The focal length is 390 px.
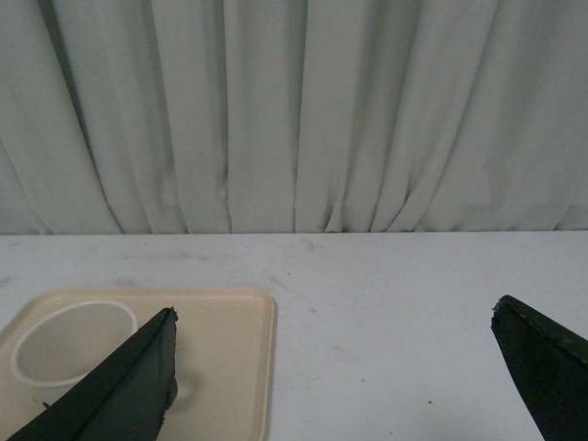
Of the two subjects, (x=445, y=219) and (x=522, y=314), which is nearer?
(x=522, y=314)

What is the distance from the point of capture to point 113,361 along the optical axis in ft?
0.264

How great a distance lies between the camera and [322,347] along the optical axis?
41.6cm

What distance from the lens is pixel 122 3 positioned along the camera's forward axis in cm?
41.6

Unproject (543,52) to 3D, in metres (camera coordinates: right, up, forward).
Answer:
(0.294, 0.198, 0.460)

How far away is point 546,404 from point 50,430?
96 mm

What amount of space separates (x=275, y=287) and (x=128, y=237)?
26.8 centimetres

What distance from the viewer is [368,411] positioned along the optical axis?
35.0 centimetres

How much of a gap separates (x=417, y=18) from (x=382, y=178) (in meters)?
0.204

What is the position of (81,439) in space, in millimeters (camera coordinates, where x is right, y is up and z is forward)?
(-37, -38, 67)

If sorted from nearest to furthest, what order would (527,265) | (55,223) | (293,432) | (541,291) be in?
(293,432), (541,291), (527,265), (55,223)

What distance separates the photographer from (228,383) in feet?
1.226

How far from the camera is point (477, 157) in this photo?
1.741ft

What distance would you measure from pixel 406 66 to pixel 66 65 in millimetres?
416

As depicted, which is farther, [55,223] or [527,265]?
[55,223]

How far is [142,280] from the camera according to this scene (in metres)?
0.517

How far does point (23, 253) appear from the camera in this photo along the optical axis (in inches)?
22.65

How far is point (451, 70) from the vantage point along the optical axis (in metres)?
0.458

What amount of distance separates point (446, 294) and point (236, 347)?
0.877 ft

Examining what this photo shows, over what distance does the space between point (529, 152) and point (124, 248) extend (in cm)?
59.2

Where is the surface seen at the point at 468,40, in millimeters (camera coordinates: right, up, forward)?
(196, 203, 439)

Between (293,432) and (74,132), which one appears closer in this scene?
(293,432)

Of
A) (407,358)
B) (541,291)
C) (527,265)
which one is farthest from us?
(527,265)
